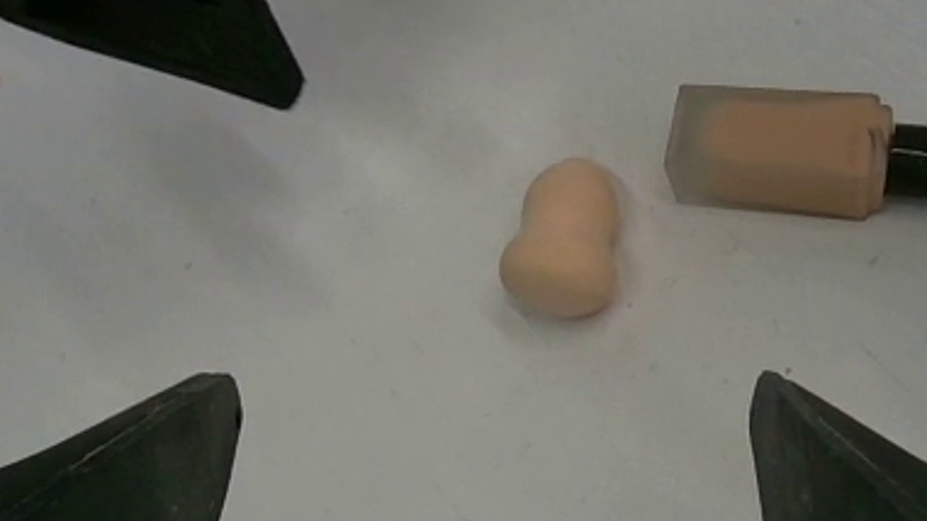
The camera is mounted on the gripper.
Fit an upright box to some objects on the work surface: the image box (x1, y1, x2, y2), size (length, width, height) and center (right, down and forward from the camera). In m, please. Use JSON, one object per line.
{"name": "beige makeup sponge", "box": [499, 158, 620, 319], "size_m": [0.052, 0.036, 0.035], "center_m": [0.035, -0.005, 0.325]}

